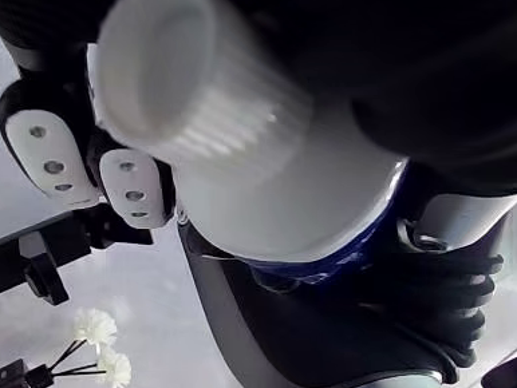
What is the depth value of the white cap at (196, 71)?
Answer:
Estimated at 0.057 meters.
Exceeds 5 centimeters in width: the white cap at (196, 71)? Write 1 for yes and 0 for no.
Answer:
0
